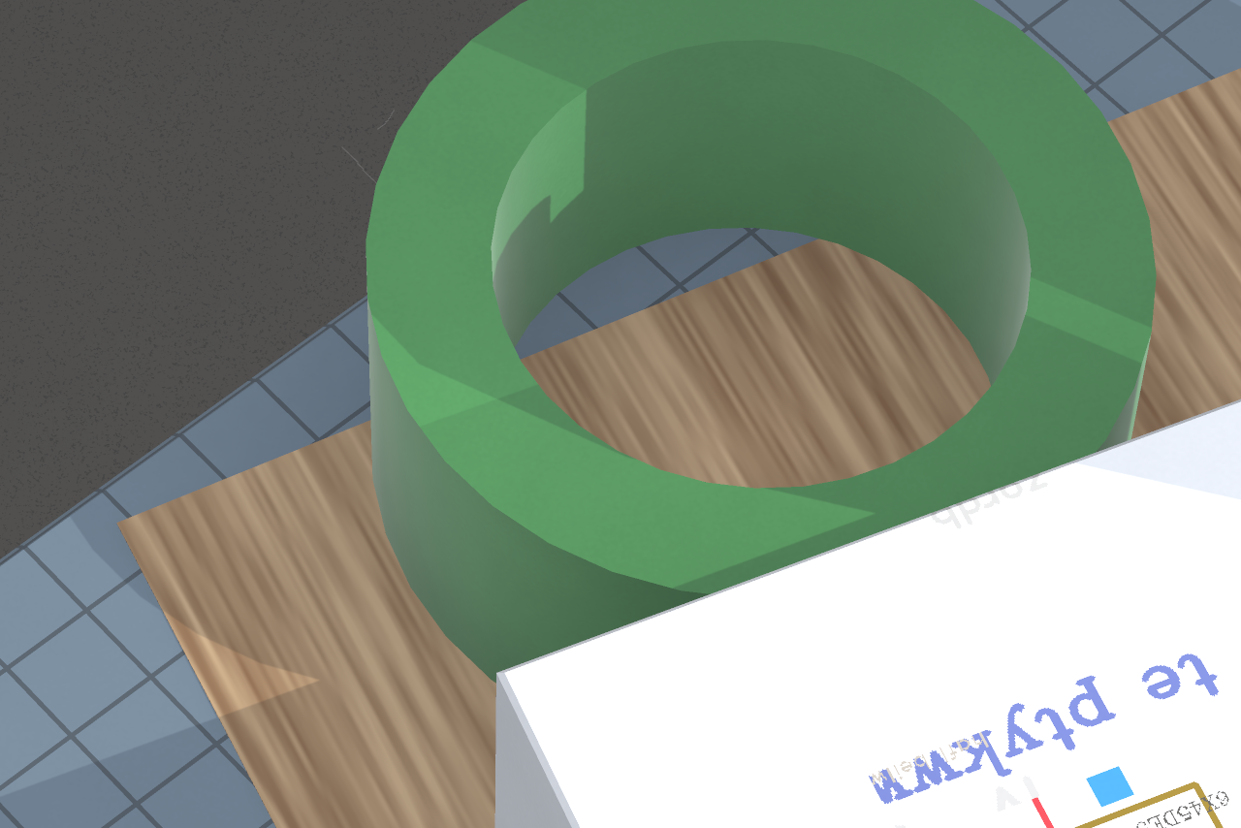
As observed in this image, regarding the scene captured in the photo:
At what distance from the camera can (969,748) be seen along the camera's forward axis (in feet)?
2.325

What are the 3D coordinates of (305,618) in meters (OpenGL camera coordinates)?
(-0.046, -0.030, -0.801)

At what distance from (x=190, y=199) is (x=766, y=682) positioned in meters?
1.229

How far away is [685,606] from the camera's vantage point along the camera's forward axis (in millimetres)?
719

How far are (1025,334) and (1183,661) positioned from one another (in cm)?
7.3

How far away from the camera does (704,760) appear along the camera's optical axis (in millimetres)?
707

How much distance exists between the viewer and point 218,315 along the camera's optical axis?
1900mm

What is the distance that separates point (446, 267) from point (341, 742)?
7.1 cm

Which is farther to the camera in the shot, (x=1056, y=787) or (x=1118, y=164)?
(x=1118, y=164)

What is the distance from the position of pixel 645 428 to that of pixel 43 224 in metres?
1.119

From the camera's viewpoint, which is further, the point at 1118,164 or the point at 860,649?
the point at 1118,164

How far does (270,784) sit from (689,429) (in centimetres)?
8.5

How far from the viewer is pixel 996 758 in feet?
2.323

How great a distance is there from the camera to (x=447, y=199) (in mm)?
782

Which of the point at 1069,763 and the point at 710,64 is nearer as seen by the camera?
the point at 1069,763

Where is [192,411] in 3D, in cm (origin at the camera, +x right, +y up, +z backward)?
(-14.5, 0.1, -187.8)

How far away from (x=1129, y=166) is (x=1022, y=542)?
0.276 ft

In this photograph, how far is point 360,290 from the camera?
1906 mm

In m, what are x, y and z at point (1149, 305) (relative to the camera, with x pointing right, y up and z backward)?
(0.074, 0.015, -0.775)

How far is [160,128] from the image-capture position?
6.368ft

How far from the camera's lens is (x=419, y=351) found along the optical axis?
0.769 meters
